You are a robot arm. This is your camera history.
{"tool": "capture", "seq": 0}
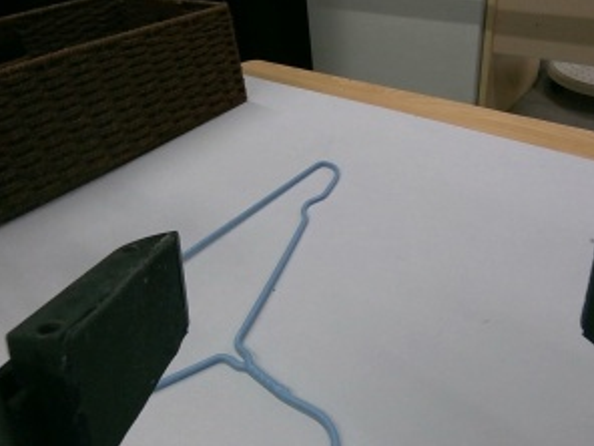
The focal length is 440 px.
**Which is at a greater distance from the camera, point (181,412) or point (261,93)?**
point (261,93)

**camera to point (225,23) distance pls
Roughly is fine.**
52 cm

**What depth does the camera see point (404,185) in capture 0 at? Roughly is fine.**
38 cm

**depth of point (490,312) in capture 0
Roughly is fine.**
26 cm

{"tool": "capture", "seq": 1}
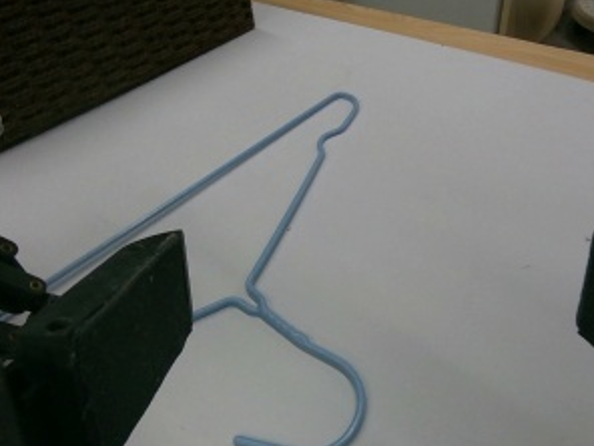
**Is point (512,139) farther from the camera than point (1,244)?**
yes

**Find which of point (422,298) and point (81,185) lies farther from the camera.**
point (81,185)

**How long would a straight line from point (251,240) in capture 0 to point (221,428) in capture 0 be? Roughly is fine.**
15 cm

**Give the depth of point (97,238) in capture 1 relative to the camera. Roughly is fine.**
31 cm

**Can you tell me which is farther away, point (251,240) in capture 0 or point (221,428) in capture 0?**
point (251,240) in capture 0

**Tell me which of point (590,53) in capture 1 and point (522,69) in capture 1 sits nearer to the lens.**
point (522,69) in capture 1

